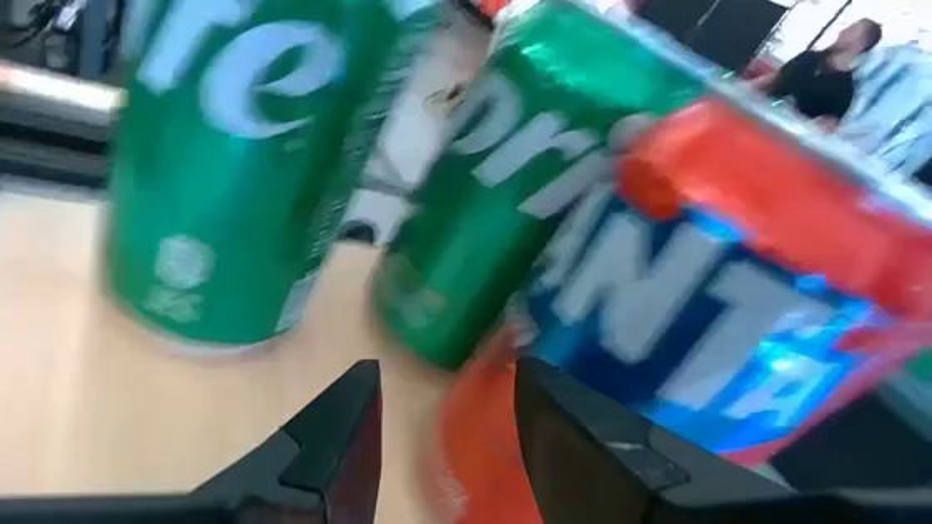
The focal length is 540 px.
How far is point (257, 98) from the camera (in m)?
0.114
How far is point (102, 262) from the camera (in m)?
0.166
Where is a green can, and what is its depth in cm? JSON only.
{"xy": [571, 75], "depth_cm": 13.8}
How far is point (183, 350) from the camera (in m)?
0.158
